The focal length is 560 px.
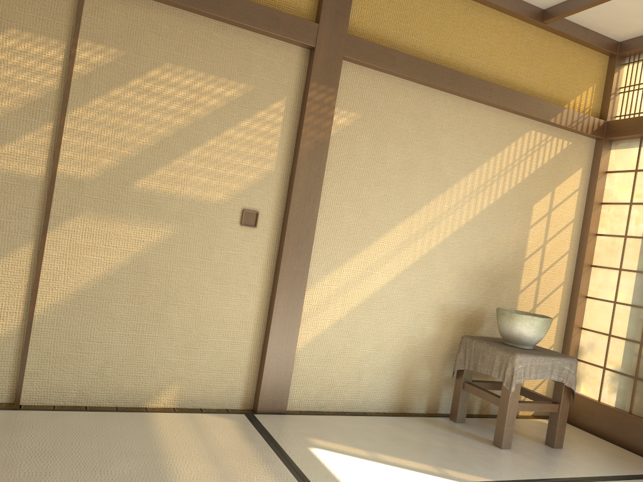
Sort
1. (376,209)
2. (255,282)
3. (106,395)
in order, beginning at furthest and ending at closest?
1. (376,209)
2. (255,282)
3. (106,395)

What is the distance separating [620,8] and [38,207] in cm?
393

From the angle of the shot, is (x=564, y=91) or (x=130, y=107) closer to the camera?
(x=130, y=107)

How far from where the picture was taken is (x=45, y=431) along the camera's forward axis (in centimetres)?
259

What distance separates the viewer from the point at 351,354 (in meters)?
3.66

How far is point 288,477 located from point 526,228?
8.73ft

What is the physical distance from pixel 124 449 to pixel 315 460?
2.96ft

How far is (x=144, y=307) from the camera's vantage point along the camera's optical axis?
10.2 feet

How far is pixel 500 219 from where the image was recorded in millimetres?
4095

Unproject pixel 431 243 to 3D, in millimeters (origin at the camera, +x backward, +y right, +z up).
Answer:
(-3858, 759, -20)

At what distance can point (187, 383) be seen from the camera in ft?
10.6

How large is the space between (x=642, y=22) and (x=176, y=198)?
3505 millimetres

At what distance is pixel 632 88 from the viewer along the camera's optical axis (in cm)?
431

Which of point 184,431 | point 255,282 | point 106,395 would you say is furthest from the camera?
point 255,282

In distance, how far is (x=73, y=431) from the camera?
2635 mm

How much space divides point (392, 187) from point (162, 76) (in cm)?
158

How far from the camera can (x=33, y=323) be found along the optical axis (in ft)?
9.47

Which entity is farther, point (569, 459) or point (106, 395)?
point (569, 459)

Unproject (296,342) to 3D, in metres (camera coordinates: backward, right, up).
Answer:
(-3.41, -0.16, -0.62)

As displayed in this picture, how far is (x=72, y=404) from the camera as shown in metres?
2.99

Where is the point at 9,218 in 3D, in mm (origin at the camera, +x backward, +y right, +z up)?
(-2832, -1586, 117)

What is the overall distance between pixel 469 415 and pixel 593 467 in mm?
930

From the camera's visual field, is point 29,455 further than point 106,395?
No
